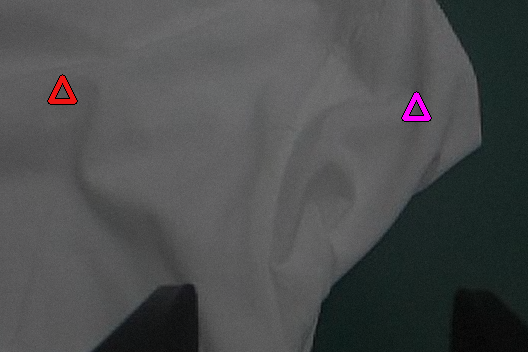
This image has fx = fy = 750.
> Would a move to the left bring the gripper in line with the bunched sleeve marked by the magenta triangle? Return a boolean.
false
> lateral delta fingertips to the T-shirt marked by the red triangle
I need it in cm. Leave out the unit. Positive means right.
-12
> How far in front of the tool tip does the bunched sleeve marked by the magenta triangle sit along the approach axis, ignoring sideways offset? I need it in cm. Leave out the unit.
24
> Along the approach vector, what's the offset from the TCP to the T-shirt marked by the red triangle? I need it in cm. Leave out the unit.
24
